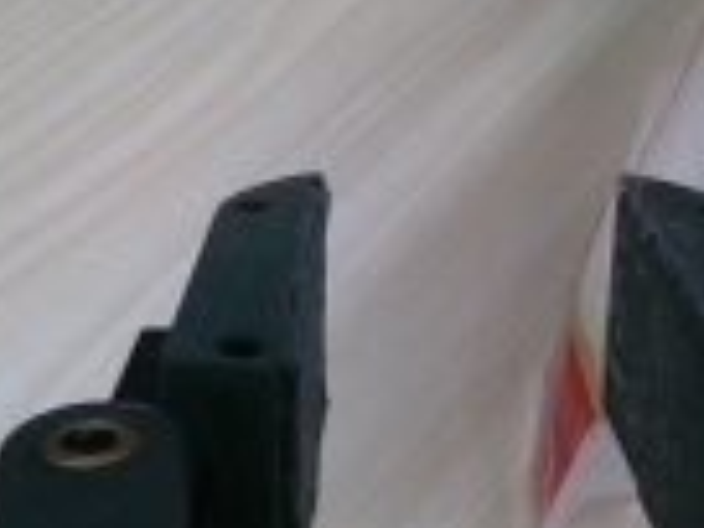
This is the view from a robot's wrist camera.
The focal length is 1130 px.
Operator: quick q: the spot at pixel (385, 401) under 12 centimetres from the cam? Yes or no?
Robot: no
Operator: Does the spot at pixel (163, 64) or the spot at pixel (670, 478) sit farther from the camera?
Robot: the spot at pixel (163, 64)
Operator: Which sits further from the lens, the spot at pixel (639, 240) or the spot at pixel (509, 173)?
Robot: the spot at pixel (509, 173)
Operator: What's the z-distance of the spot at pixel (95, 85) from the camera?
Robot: about 29.6 centimetres
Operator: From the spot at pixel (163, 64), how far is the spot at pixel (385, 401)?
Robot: about 11.7 centimetres
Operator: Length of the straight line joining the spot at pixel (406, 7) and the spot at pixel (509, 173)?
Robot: about 6.8 centimetres
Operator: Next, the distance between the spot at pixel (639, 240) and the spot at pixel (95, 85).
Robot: about 21.9 centimetres
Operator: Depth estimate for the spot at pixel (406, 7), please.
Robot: about 32.5 centimetres
